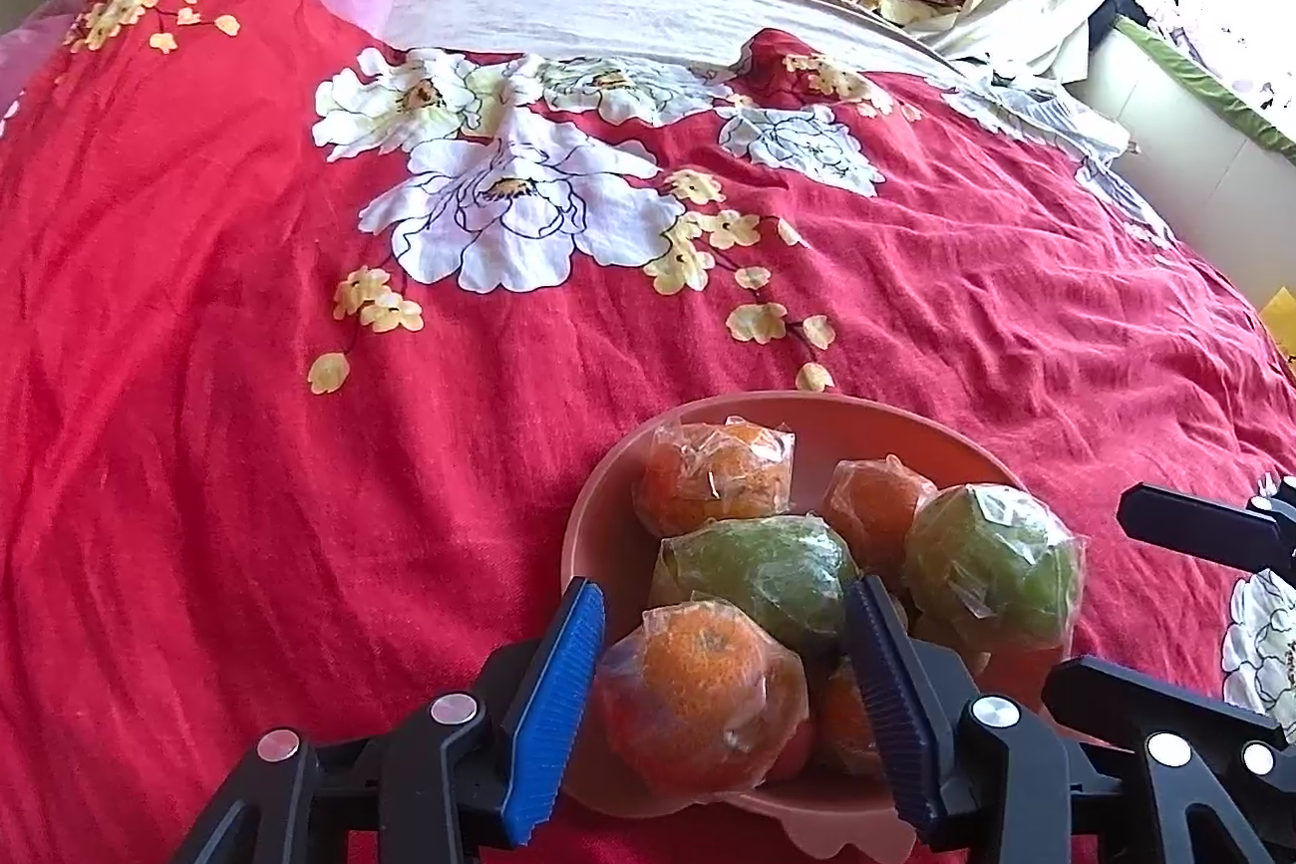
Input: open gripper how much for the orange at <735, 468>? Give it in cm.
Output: 2.7 centimeters
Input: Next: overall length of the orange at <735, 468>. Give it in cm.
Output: 4.4 centimeters
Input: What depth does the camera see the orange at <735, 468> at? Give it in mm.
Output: 163 millimeters
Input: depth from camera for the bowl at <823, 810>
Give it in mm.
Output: 130 millimeters
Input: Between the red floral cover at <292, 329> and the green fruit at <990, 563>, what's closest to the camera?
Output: the green fruit
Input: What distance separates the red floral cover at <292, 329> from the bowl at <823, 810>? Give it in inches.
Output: 9.2 inches
